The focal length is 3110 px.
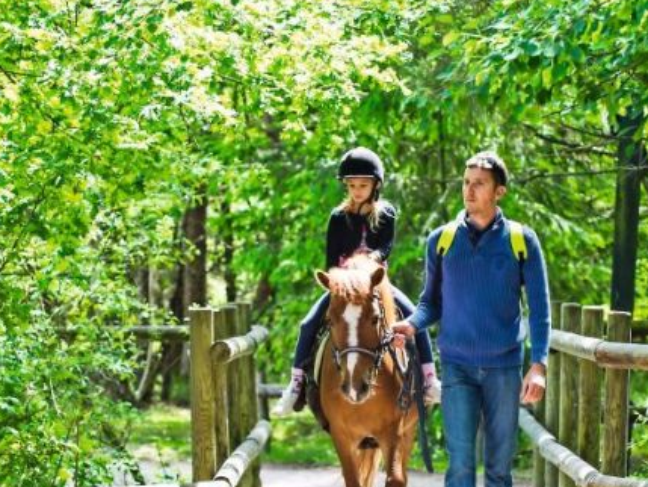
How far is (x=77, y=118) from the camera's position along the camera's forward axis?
20.9 m

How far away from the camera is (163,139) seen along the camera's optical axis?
23253 mm

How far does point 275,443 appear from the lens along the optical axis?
46.8 meters

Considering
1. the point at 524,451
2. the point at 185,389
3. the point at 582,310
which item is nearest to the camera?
the point at 582,310

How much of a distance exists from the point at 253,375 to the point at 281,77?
2.76 metres

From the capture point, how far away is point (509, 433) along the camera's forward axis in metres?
16.9

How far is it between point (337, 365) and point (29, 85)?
147 inches

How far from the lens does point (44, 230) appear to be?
65.3ft

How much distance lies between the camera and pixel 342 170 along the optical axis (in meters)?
19.0

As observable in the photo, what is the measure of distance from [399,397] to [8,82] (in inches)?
174

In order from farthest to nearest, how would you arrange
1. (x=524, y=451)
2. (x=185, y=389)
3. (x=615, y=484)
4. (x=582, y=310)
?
1. (x=185, y=389)
2. (x=524, y=451)
3. (x=582, y=310)
4. (x=615, y=484)

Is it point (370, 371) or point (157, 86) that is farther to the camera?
point (157, 86)

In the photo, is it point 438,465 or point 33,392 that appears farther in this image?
point 438,465

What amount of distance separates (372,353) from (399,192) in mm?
18207

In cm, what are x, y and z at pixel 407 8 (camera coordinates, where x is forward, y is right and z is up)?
(2802, 75, 211)

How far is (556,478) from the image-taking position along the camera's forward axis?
83.1 feet

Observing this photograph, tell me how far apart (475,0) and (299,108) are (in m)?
6.59

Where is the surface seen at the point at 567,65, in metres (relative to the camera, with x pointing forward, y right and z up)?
(15.58, 1.22, 0.89)

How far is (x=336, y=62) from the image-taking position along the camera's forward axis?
24.1 m

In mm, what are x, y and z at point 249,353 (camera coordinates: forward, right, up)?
(24260, -576, -853)

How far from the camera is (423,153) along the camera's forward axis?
36.9 meters

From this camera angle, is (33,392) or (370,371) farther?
(33,392)

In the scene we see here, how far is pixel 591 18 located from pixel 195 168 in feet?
34.6
